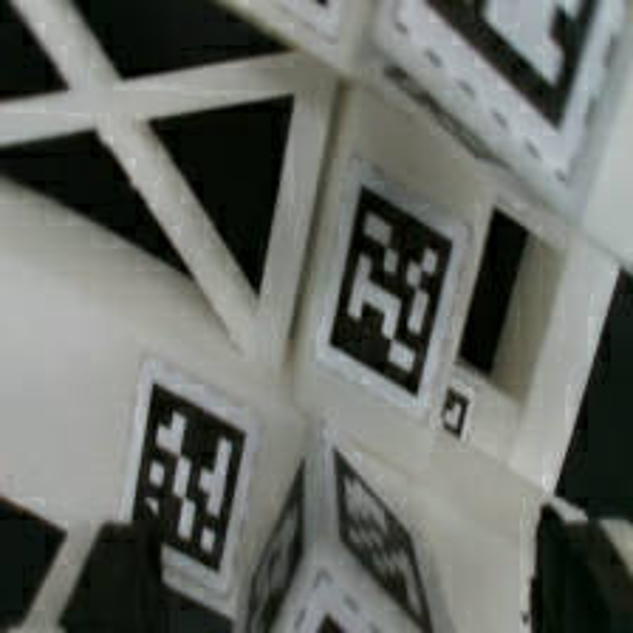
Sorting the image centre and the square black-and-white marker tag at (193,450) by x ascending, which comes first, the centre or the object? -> The object
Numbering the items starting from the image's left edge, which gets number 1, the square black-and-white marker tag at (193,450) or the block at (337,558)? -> The square black-and-white marker tag
